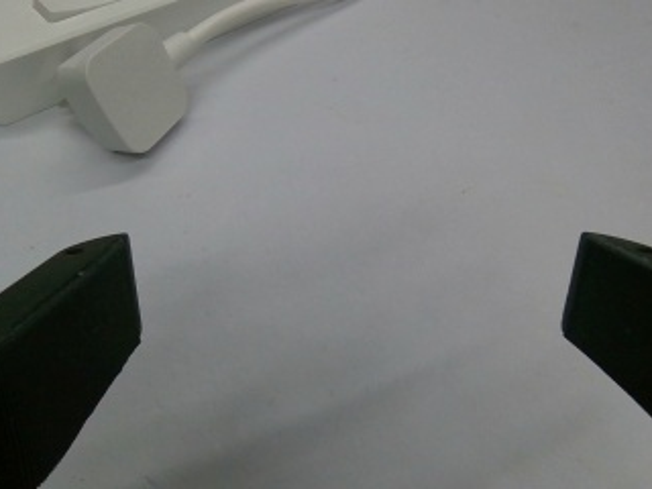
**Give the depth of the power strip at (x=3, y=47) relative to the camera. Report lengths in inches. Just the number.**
5.9

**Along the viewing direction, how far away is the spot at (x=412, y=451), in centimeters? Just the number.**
12.5

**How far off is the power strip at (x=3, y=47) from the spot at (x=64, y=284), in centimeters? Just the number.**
13.1

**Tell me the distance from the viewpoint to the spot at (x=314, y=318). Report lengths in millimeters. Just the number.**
141

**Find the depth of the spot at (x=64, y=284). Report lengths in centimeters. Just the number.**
6.8

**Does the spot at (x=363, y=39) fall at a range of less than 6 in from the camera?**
Nope

